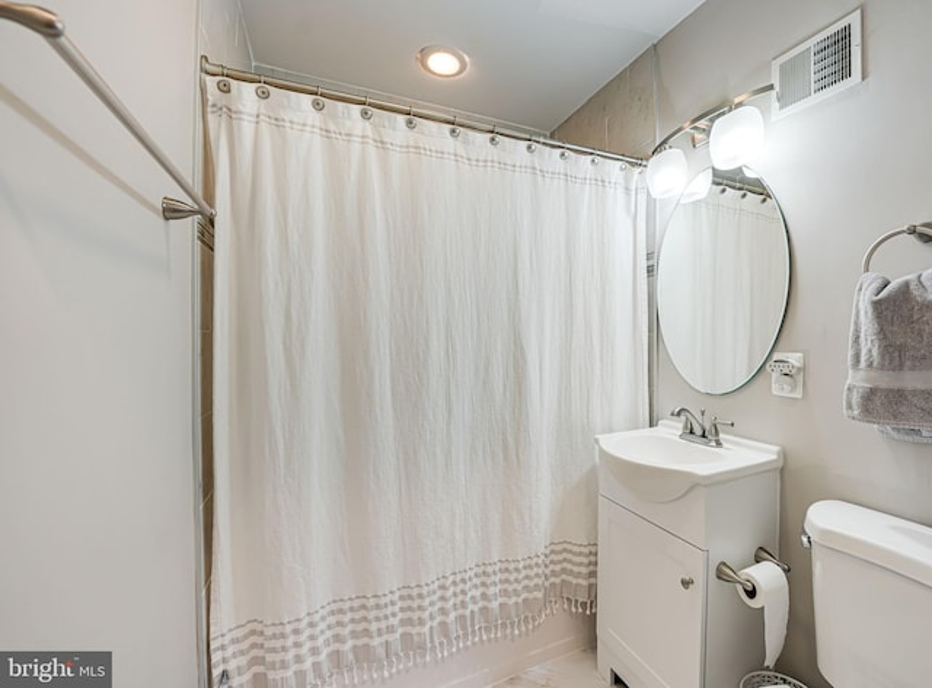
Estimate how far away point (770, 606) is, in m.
1.008
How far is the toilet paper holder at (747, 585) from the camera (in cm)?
106.2
